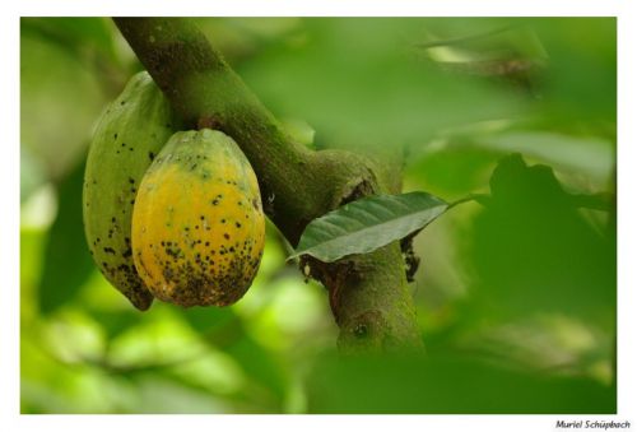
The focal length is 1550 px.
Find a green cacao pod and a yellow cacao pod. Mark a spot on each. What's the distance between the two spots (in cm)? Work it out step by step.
Green cacao pod: pixel (124, 179), depth ≈ 121.7 cm
Yellow cacao pod: pixel (199, 222), depth ≈ 113.0 cm
Difference in the image plane ≈ 7.4 cm
Depth difference = 121.7 - 113.0 = 8.7 cm
Total distance = sqrt(difference in the image plane^2 + depth difference^2) = sqrt(7.4^2 + 8.7^2) = 11.4 cm
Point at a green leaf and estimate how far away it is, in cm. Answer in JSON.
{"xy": [368, 224], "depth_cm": 112.3}
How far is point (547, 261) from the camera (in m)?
0.626
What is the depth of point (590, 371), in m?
0.654
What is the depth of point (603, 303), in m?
0.629
